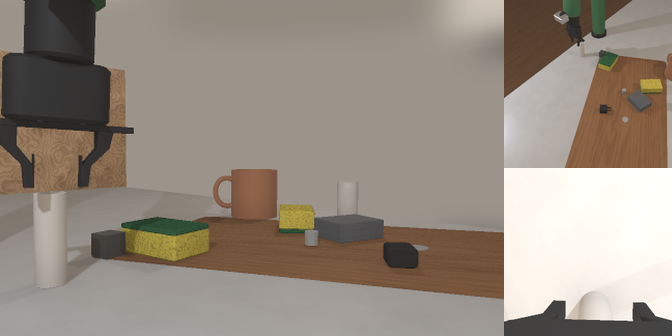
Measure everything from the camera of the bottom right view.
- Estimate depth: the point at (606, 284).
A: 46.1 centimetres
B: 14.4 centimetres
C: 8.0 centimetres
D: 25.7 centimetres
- D
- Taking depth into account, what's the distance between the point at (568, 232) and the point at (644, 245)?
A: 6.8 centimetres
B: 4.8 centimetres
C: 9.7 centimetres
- A
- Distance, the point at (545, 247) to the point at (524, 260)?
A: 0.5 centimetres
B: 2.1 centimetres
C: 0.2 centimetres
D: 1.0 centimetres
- B
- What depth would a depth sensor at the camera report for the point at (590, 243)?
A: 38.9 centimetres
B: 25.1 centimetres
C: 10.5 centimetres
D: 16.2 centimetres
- B
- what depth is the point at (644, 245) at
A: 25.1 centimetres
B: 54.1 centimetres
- A
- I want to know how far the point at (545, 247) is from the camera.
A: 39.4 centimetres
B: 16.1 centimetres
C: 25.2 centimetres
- C
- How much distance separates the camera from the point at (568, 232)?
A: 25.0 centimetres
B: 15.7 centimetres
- A
